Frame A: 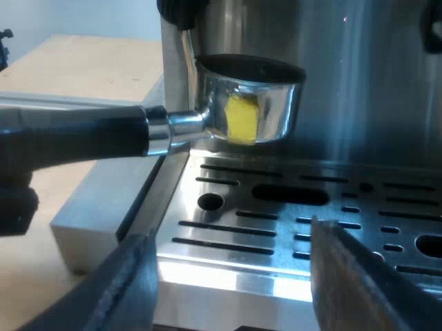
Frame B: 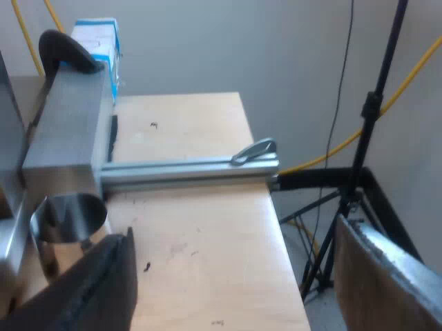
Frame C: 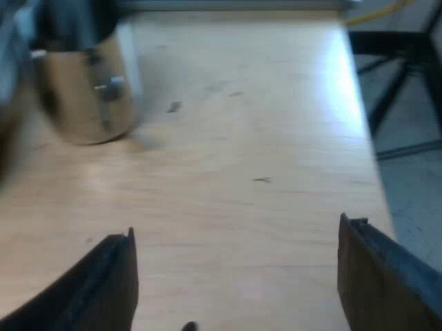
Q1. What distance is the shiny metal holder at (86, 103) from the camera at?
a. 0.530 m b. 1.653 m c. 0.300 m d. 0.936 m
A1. c.

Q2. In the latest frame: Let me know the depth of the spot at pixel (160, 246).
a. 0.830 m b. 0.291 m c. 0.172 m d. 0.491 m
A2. b.

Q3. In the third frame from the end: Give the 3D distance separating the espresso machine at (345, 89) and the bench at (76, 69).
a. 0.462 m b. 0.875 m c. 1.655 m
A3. a.

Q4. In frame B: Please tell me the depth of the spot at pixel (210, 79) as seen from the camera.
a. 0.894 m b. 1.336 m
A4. b.

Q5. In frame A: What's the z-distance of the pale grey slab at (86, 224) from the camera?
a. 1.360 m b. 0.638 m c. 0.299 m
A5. c.

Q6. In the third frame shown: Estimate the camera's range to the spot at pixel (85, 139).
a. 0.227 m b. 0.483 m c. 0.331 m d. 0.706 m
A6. c.

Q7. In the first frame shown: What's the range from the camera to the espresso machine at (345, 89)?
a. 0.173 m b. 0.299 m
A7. b.

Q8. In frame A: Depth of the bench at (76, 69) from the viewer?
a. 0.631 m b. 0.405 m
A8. a.

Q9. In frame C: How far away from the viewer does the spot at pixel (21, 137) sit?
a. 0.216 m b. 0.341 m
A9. b.

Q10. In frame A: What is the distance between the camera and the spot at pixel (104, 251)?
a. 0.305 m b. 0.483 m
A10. a.

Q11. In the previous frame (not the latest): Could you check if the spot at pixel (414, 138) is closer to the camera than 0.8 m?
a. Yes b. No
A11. b.

